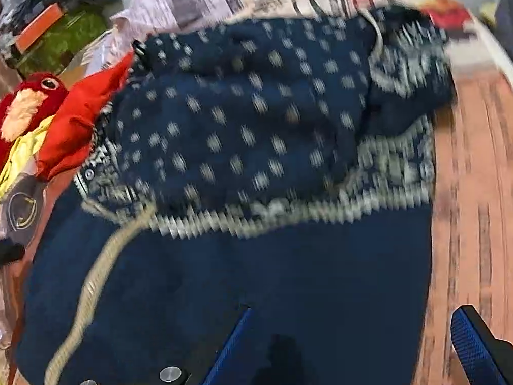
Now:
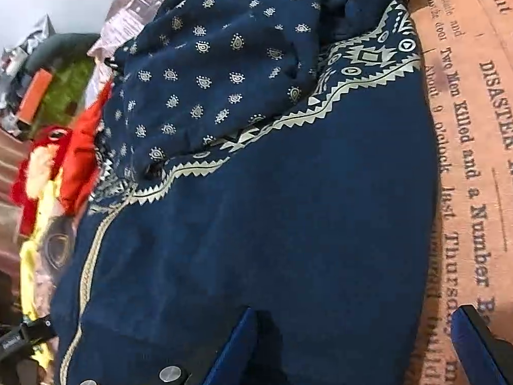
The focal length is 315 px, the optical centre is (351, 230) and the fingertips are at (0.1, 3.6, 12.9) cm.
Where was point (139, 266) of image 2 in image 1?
[158, 301]
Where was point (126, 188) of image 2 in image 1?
[136, 200]
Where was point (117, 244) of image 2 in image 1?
[132, 268]
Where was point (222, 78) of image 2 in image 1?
[266, 140]
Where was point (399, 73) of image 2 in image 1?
[418, 201]
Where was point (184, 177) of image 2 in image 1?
[218, 229]
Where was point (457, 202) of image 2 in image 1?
[437, 315]
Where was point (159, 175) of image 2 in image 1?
[184, 209]
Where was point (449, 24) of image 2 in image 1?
[463, 159]
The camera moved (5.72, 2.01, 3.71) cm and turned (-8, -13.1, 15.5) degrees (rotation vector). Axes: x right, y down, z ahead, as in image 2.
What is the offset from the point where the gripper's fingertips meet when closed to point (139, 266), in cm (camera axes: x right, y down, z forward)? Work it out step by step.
Match in image 1: (158, 301)
Lens distortion: too large to triangulate
Estimated depth ≈ 14.9 cm
Right of the camera ≈ -12.1 cm
Down from the camera ≈ 2.0 cm
From the fingertips = (right, down, depth) - fingertips = (-12.1, 2.0, 14.9) - (0.1, 3.6, 12.9) = (-12.2, -1.6, 2.0) cm
Would the fingertips close on that exact spot? no
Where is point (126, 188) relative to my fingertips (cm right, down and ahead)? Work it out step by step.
Match in image 1: (136, 200)
Lens distortion: too large to triangulate
Estimated depth ≈ 21.2 cm
Right of the camera ≈ -18.7 cm
Down from the camera ≈ -3.5 cm
From the fingertips = (right, down, depth) - fingertips = (-18.7, -3.5, 21.2) - (0.1, 3.6, 12.9) = (-18.8, -7.1, 8.3) cm
Would the fingertips close on that exact spot? no
